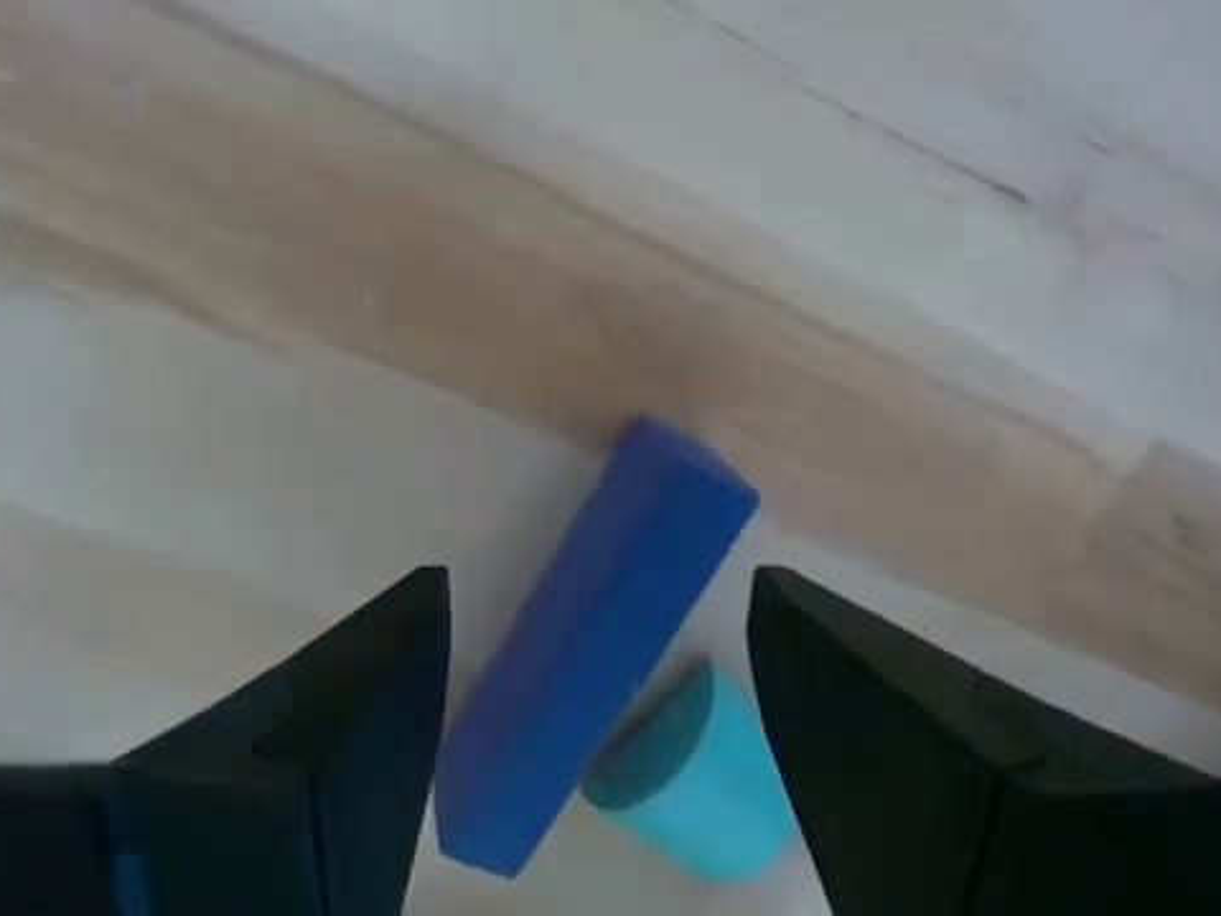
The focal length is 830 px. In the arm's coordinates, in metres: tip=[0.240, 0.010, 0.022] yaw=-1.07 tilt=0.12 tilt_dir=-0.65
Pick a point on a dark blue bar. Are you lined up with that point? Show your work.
Dark blue bar: pixel (591, 634)
Going straight down, the gripper lands at: (567, 511)
Gap right in the image: about 0.001 m
Gap up in the image: about -0.013 m
Image right, in the arm's axes = (cos(yaw), sin(yaw)) = (cos(-1.07), sin(-1.07)) = (0.480, -0.877)
Image up, in the arm's axes = (-sin(yaw), cos(yaw)) = (0.877, 0.480)
Move = gap right * image right + gap up * image up = 0.001 * (0.480, -0.877) + (-0.013) * (0.877, 0.480) = (-0.011, -0.007) m
Target = tip + move = (0.240, 0.010) + (-0.011, -0.007) = (0.229, 0.003) m
Length of the move = sqrt((-0.011)^2 + (-0.007)^2) = 0.013 m
Lined up (within 0.02 m)? 0.013 < 0.02, so yes
